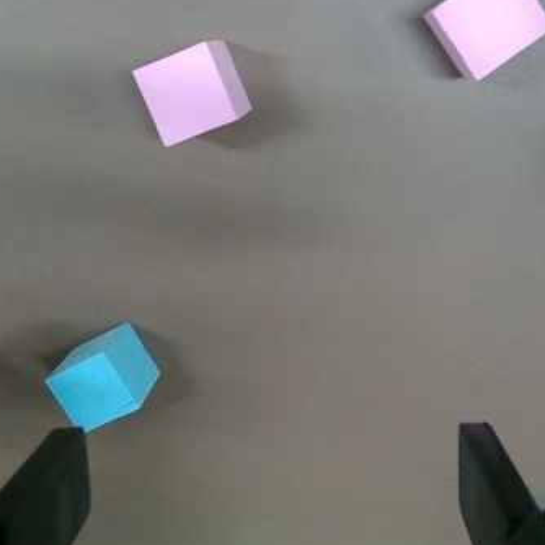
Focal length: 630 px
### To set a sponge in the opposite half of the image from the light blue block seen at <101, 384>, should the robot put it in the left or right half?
right

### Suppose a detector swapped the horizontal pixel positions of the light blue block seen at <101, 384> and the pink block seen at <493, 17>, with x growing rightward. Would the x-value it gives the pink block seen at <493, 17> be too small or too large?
too small

